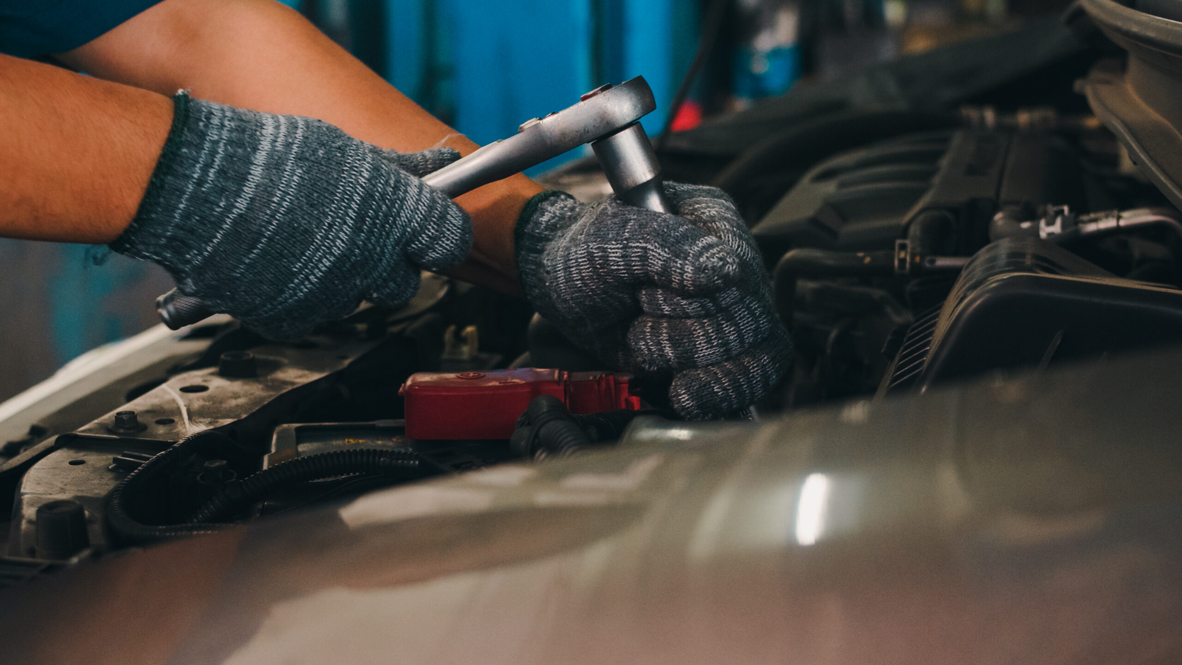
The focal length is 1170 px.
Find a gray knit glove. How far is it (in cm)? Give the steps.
Location: (292, 218)
Edge pixels: (143, 200), (469, 243)
Apparent size = √((469 - 143)² + (243 - 200)²) = 329 px
True size ≈ 16.0 cm
Distance from the camera = focal length · true size / apparent size = 1170 · 16.0 / 329 = 56.9 cm
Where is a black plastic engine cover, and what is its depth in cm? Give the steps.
Location: (919, 188)
Edge pixels: (756, 224), (1078, 160)
Apparent size = √((1078 - 756)² + (224 - 160)²) = 328 px
True size ≈ 27.7 cm
Distance from the camera = focal length · true size / apparent size = 1170 · 27.7 / 328 = 98.8 cm
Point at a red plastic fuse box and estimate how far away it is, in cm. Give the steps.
Location: (503, 399)
Edge pixels: (406, 408), (640, 399)
Apparent size = √((640 - 406)² + (408 - 399)²) = 234 px
True size ≈ 12.4 cm
Distance from the camera = focal length · true size / apparent size = 1170 · 12.4 / 234 = 62.0 cm
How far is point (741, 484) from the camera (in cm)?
39.9
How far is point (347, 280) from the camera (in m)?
0.595
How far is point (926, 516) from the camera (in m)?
0.389
